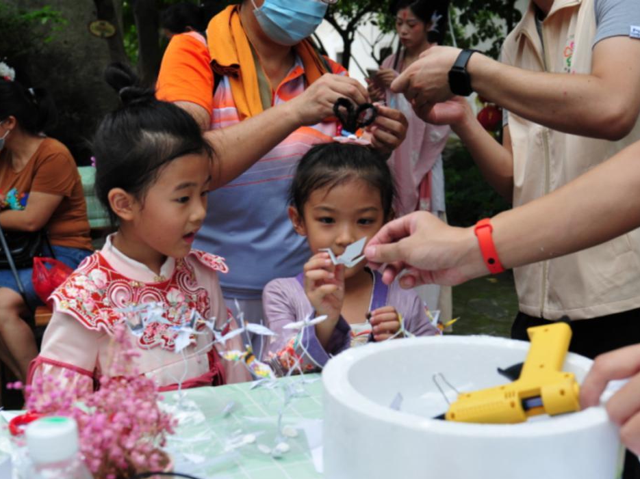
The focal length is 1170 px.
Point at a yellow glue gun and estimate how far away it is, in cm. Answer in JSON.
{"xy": [528, 385], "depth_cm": 141.3}
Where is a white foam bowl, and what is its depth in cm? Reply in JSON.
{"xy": [455, 464], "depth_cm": 129.9}
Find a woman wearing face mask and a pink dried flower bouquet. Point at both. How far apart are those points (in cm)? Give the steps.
Woman wearing face mask: at (39, 214), depth ≈ 431.0 cm
Pink dried flower bouquet: at (111, 416), depth ≈ 145.3 cm
Offset across the image ≈ 90.1 cm
Depth offset = 431.0 - 145.3 = 285.7 cm
Distance = √(offset across the image² + depth offset²) = √(90.1² + 285.7²) = 299.6 cm
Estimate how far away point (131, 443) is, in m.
1.425
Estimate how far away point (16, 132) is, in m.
4.435
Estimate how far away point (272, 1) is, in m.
2.583
